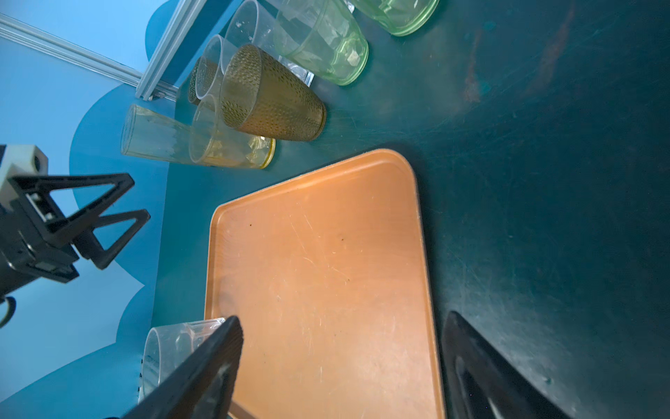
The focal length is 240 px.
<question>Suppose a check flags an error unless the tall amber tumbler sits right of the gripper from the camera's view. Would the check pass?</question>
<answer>no</answer>
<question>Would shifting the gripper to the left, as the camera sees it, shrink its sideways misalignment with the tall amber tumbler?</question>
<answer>yes</answer>
